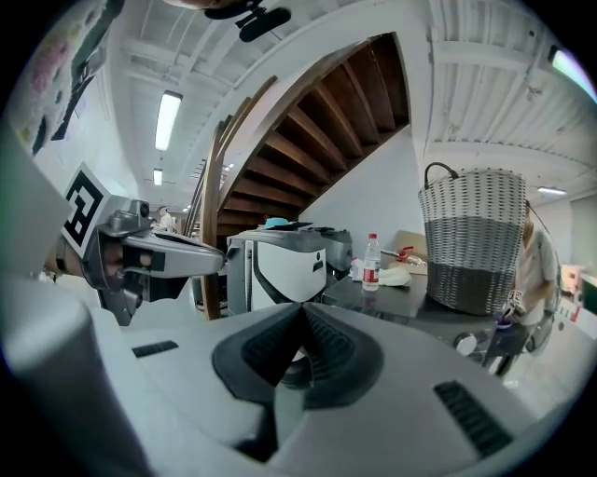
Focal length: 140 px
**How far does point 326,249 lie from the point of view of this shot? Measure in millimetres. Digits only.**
1389

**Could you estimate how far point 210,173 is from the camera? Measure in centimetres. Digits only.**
125.5

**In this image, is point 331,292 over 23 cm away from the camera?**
yes

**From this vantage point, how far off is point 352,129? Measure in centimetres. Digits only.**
127.7

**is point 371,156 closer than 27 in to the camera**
no

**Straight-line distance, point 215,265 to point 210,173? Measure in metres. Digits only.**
1.587

